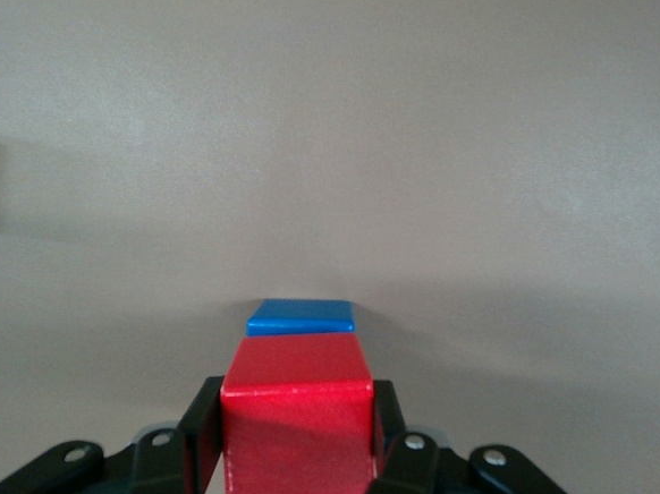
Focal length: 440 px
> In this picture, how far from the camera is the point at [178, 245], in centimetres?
24.5
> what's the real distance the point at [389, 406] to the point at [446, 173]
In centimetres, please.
14.4
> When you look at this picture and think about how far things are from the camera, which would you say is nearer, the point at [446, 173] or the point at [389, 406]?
point at [389, 406]
